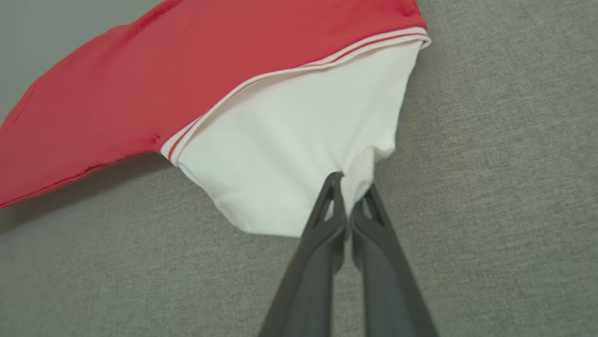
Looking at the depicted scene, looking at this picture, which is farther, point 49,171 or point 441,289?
point 49,171

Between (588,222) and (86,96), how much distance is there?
1.213 ft

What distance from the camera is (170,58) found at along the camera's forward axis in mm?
253

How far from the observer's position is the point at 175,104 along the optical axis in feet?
0.745

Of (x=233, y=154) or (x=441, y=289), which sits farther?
(x=233, y=154)

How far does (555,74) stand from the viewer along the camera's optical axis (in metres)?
0.143

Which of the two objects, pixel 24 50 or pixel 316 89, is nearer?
pixel 316 89

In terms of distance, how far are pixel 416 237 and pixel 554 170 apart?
0.234ft

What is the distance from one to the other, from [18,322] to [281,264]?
0.217 meters

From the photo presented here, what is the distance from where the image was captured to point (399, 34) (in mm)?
171

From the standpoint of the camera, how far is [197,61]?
0.236 m

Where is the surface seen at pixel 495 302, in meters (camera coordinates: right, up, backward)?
(0.083, -0.057, -0.124)

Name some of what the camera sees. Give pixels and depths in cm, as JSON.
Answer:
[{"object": "white sleeve", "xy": [292, 138], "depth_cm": 17.3}]

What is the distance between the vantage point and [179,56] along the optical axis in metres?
0.249

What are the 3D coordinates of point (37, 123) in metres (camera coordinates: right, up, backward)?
(-0.247, 0.043, -0.313)

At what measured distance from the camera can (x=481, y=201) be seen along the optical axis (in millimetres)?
138

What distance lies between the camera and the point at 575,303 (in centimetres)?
11.2

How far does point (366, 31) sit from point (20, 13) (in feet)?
2.705
